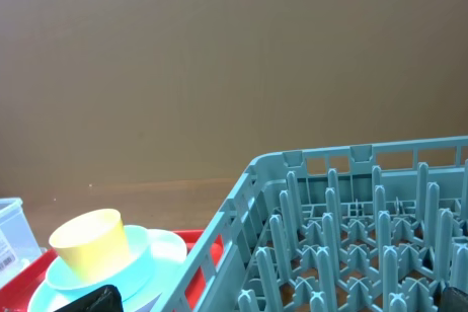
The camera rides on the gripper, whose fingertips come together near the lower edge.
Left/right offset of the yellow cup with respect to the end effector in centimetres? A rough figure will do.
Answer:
Maybe 20 centimetres to the left.
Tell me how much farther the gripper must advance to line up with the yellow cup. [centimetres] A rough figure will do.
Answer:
About 21 centimetres, forward only.
